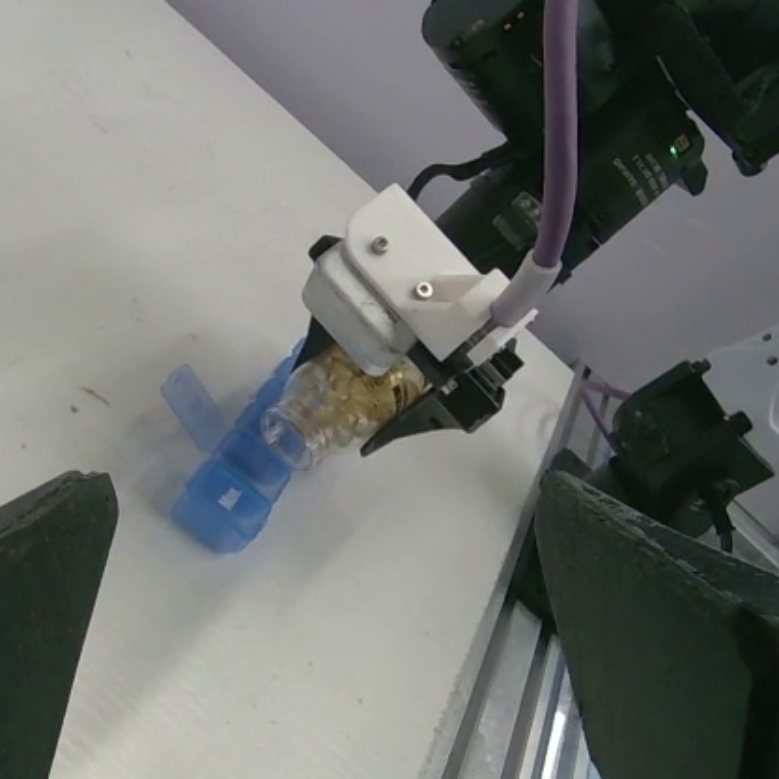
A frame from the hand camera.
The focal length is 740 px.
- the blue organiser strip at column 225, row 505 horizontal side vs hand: left
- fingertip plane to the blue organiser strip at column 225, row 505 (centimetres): 9.4
